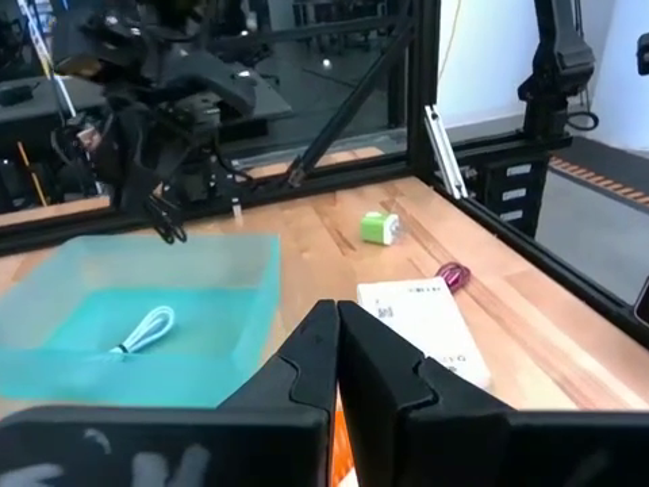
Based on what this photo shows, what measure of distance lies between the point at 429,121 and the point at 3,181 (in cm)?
229.7

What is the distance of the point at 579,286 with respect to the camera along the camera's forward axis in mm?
454

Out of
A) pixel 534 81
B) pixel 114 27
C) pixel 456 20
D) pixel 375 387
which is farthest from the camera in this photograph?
pixel 456 20

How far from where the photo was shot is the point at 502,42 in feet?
10.896

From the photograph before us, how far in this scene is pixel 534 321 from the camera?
417 mm

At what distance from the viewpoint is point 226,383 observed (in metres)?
0.326

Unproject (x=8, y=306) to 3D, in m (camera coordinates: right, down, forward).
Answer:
(-0.299, 0.060, 0.391)

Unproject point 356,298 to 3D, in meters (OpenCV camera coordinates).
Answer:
(0.032, 0.058, 0.464)

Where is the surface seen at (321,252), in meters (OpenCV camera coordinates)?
(-0.005, 0.011, 0.554)

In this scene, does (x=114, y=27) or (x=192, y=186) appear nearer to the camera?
(x=114, y=27)

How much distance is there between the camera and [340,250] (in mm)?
555

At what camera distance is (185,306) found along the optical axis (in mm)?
470

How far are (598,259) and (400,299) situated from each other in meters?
1.886

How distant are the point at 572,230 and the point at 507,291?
199.0 cm

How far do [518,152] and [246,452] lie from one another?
830mm

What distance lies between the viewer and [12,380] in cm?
35.1

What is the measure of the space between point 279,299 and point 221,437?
1.451 feet

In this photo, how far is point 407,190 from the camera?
701mm

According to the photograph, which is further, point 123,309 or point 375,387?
point 123,309

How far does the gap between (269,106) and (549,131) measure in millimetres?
583

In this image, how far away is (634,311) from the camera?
1.280 ft

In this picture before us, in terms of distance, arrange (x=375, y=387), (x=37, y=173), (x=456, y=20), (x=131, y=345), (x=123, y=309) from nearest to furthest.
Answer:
(x=375, y=387) < (x=131, y=345) < (x=123, y=309) < (x=37, y=173) < (x=456, y=20)

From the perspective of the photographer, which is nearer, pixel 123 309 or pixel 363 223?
pixel 123 309
